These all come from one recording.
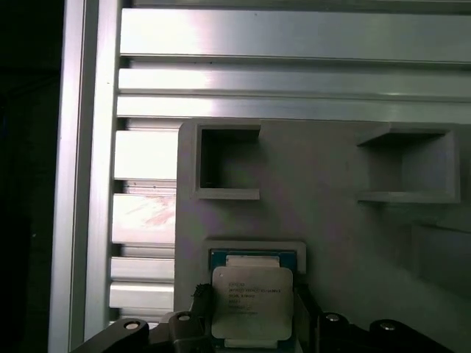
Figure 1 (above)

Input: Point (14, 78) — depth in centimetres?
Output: About 102.3 centimeters
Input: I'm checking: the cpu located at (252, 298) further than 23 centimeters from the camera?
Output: No
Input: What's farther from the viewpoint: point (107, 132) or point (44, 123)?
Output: Point (44, 123)
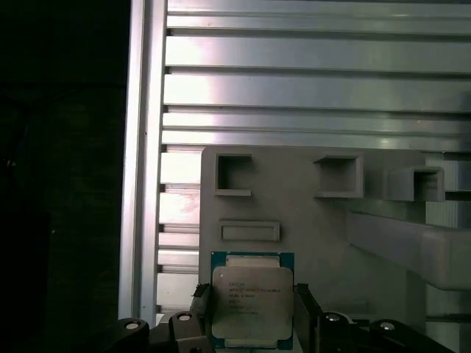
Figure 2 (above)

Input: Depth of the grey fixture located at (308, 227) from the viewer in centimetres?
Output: About 27.9 centimeters
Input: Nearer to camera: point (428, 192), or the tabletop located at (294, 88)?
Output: Point (428, 192)
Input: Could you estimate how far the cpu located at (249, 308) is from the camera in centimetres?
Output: About 15.2 centimeters
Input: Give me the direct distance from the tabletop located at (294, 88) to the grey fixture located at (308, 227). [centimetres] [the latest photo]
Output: About 13.8 centimeters
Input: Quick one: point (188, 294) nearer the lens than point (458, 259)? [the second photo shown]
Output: No
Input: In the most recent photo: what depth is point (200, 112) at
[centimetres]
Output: About 29.3 centimeters
